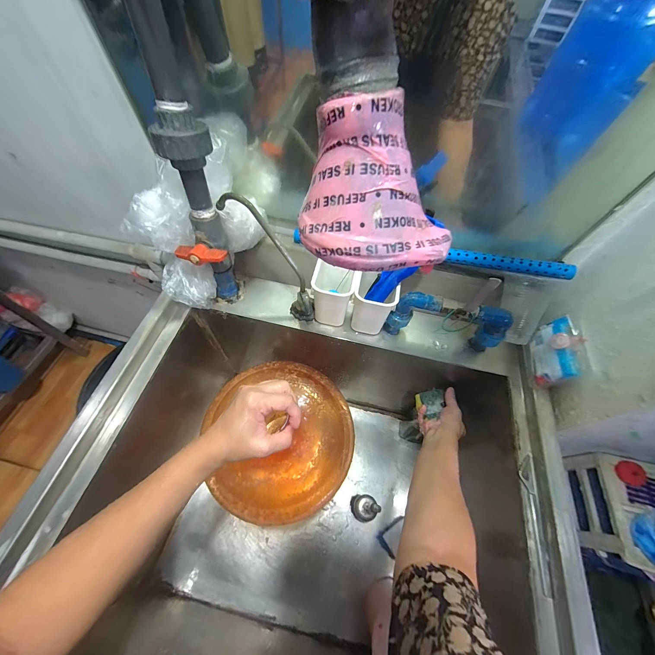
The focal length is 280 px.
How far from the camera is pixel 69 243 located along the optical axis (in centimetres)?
78.4

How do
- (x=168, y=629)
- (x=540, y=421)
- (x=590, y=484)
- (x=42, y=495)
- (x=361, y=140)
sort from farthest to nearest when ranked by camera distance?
(x=168, y=629), (x=590, y=484), (x=540, y=421), (x=42, y=495), (x=361, y=140)

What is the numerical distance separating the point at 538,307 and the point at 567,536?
33.3 cm

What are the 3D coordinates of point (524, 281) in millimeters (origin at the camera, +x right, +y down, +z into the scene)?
(352, -83, 503)

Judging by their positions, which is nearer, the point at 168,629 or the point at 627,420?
the point at 627,420

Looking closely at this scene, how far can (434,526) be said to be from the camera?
1.113ft

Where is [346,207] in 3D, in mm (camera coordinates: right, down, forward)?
(7, -44, 104)

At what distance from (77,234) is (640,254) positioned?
1.189 meters

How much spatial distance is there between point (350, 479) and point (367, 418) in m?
0.173

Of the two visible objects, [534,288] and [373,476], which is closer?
[534,288]

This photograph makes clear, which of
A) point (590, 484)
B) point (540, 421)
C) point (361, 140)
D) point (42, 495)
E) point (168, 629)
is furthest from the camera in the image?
point (168, 629)

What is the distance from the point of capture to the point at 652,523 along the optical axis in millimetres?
439

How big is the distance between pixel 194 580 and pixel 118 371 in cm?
55.3

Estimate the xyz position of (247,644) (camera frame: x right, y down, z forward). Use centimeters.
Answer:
(-16.9, 67.4, 59.8)

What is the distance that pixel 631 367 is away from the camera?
14.63 inches

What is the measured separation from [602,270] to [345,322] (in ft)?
1.368

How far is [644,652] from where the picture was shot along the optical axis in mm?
530

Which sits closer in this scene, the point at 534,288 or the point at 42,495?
the point at 42,495

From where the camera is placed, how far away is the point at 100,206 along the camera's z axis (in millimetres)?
732

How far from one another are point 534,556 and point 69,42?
978 millimetres

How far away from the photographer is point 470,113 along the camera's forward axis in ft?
2.468

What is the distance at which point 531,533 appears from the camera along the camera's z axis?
39.5cm

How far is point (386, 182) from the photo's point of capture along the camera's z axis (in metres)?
0.101
